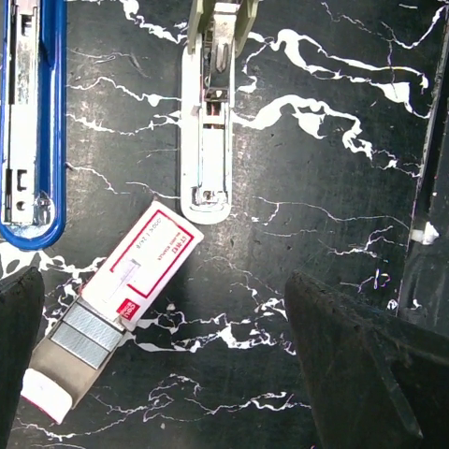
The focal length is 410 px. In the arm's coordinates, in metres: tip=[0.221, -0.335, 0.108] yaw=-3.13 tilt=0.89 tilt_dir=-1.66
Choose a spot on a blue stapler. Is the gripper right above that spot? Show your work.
Blue stapler: at (32, 161)
Going straight down, the gripper lands at: (149, 262)
Gap right in the picture ~ -0.059 m
Gap up in the picture ~ 0.052 m
Picture right, in the arm's axes = (cos(yaw), sin(yaw)) = (cos(-3.13), sin(-3.13)) = (-1.000, -0.012)
Picture up, in the arm's axes = (-sin(yaw), cos(yaw)) = (0.012, -1.000)
Move = gap right * picture right + gap up * picture up = -0.059 * (-1.000, -0.012) + 0.052 * (0.012, -1.000) = (0.060, -0.051) m
New position = tip + move = (0.221, -0.335) + (0.060, -0.051) = (0.281, -0.386) m
Distance to move = sqrt(0.060**2 + (-0.051)**2) = 0.079 m
Lined up (within 0.02 m)? 0.079 >= 0.02, so no
